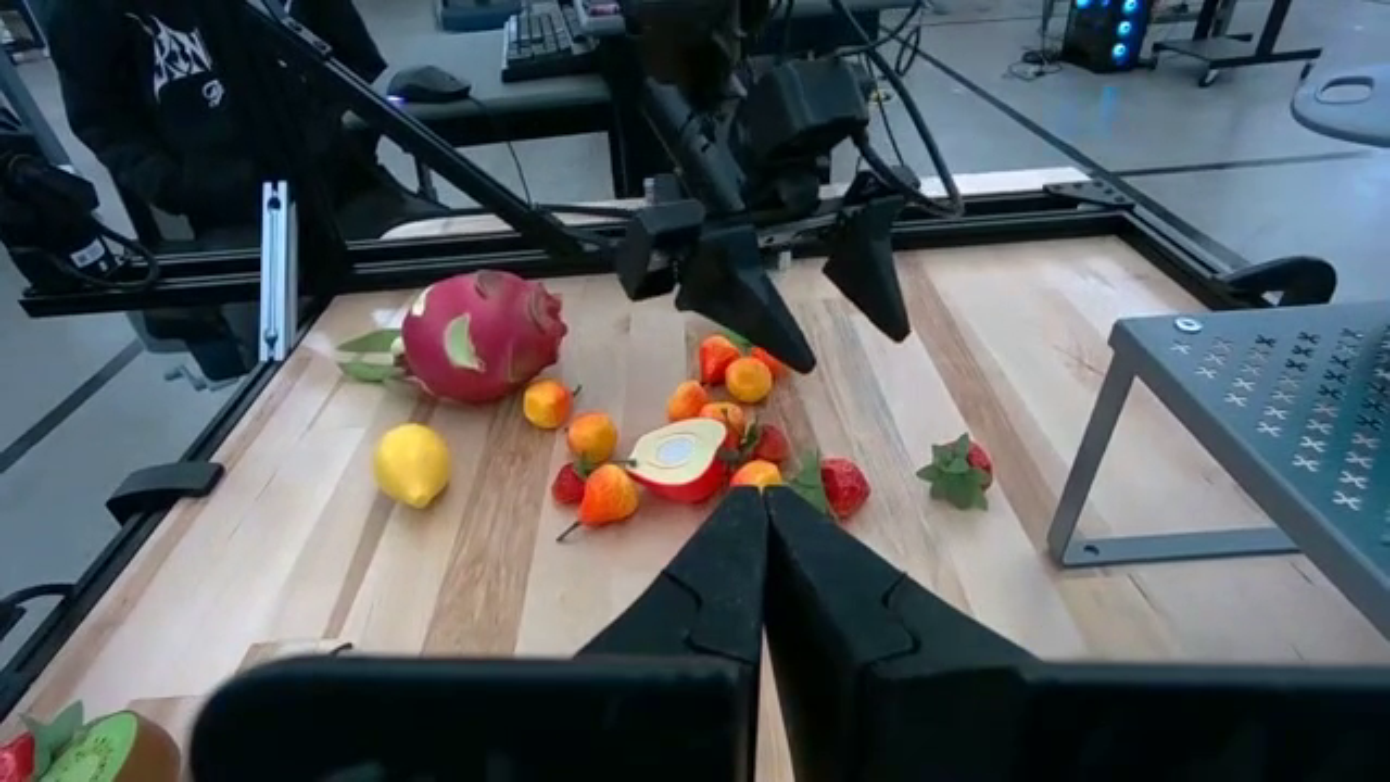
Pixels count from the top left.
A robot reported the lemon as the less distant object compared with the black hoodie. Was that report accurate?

Yes

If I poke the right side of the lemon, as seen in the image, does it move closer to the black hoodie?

Yes

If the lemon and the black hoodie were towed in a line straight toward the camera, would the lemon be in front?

Yes

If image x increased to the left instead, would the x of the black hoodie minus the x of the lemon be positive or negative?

Positive

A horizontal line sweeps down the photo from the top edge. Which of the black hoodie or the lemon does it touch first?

The black hoodie

